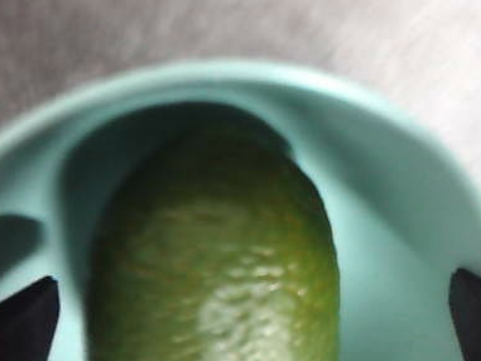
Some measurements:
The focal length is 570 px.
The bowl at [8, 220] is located 59 millimetres from the end effector's fingertips.
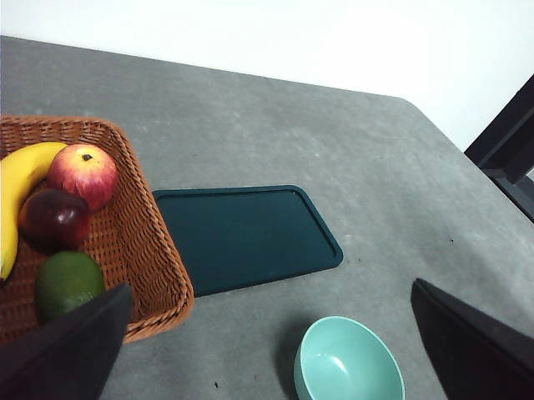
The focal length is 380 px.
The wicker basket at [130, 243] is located 336 millimetres from the end effector's fingertips.
